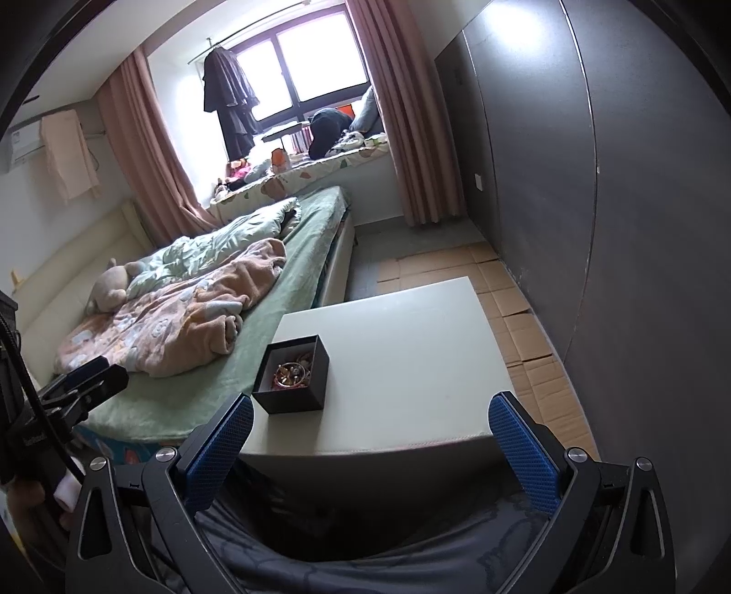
### What depth would a depth sensor at the camera report for the surface at (404,187), in meters?
1.689

### What depth would a depth sensor at the camera report for the surface at (415,345), in meters?
0.474

### What depth would a depth sensor at the camera report for the surface at (156,173), in meters?
1.572

### What depth would a depth sensor at the camera report for the surface at (206,253), in meters?
1.138

### What depth would a depth sensor at the camera report for the surface at (217,404), in meters?
0.481

### What depth would a depth sensor at the camera report for the surface at (387,346), in meters?
0.493

### From the camera, how far is the surface at (310,88), in meters?
2.090

